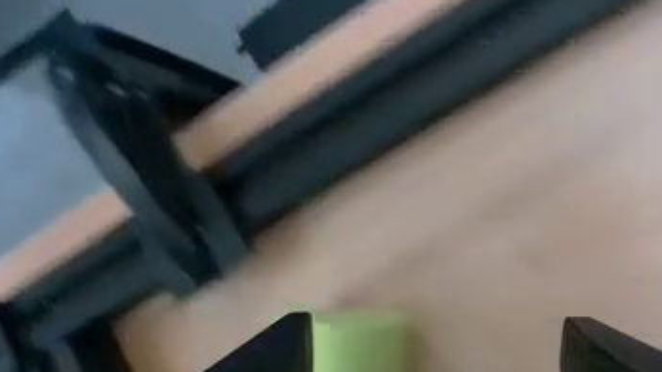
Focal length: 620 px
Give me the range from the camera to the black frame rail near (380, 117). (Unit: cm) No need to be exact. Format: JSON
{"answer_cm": 15}

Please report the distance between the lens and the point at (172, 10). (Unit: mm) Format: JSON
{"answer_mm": 1232}

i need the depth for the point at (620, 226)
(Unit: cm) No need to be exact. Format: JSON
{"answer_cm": 15}

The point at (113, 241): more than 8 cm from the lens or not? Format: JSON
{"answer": true}

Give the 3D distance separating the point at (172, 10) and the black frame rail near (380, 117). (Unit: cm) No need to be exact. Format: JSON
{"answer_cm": 117}

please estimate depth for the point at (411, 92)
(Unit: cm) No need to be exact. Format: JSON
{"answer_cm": 15}

